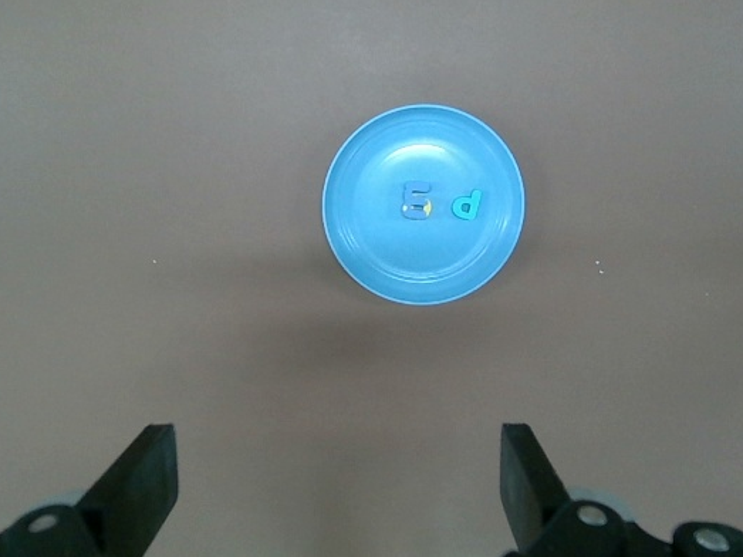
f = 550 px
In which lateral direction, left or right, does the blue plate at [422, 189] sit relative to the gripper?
Right

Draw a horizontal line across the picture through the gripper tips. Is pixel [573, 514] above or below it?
Below

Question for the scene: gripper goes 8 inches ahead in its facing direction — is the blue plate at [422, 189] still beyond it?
Yes

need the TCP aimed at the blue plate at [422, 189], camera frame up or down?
Up

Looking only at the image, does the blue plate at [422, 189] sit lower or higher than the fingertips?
Higher

